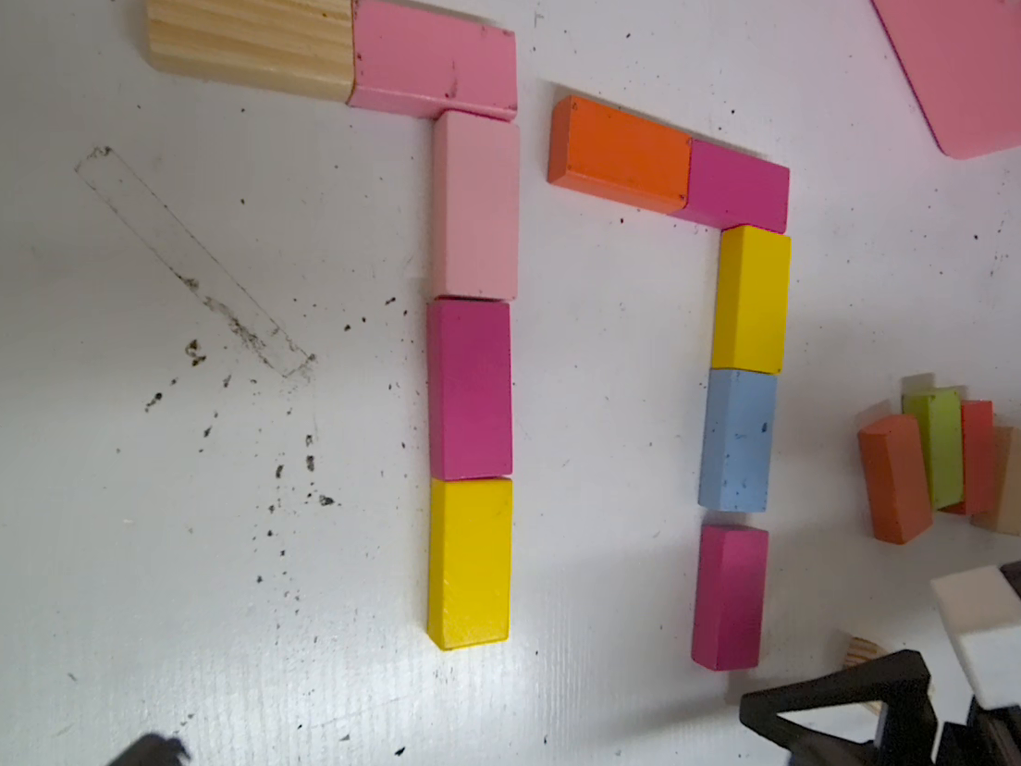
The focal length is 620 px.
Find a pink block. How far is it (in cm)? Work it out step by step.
Location: (433, 63)
Opposite edges: (354, 51), (515, 78)
Span in pixels = sqrt((515 - 354)**2 + (78 - 51)**2) = 163 px
Real span ~ 5.8 cm
Depth = focal length * real span / span in pixels = 620 * 5.8 / 163 = 22.1 cm
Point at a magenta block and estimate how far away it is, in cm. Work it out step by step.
Location: (735, 549)
Opposite edges: (724, 670), (736, 527)
Span in pixels = sqrt((736 - 724)**2 + (670 - 527)**2) = 144 px
Real span ~ 6.1 cm
Depth = focal length * real span / span in pixels = 620 * 6.1 / 144 = 26.3 cm
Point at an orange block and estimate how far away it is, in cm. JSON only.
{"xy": [618, 155], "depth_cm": 24.7}
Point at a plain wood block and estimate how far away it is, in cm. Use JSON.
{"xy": [242, 24], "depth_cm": 18.9}
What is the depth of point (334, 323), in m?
0.217
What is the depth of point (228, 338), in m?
0.203
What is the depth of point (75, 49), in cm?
18.4
